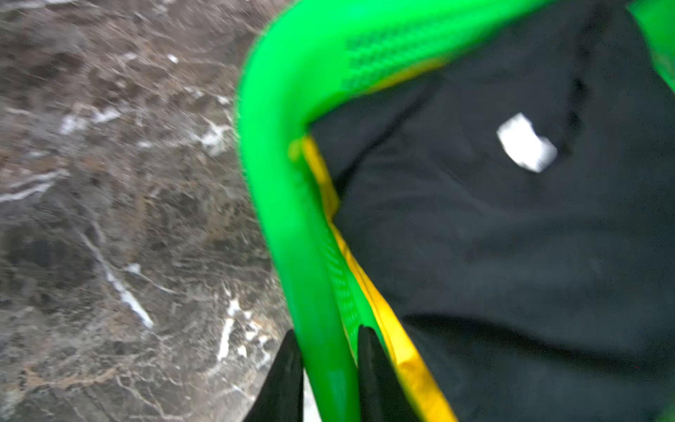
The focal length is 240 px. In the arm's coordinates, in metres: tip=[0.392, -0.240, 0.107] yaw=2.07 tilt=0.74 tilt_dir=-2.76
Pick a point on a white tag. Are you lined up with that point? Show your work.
White tag: pixel (531, 150)
Spot straight below the gripper: (332, 338)
Error right in the image: about 0.145 m
Error up in the image: about 0.102 m
Image right, in the arm's axes = (cos(yaw), sin(yaw)) = (cos(2.07), sin(2.07)) = (-0.479, 0.878)
Image up, in the arm's axes = (-sin(yaw), cos(yaw)) = (-0.878, -0.479)
Move = error right * image right + error up * image up = 0.145 * (-0.479, 0.878) + 0.102 * (-0.878, -0.479) = (-0.159, 0.078) m
Target = tip + move = (0.392, -0.240) + (-0.159, 0.078) = (0.233, -0.162) m
Length of the move = sqrt((-0.159)^2 + 0.078^2) = 0.177 m
Lined up (within 0.02 m)? 0.177 >= 0.02, so no
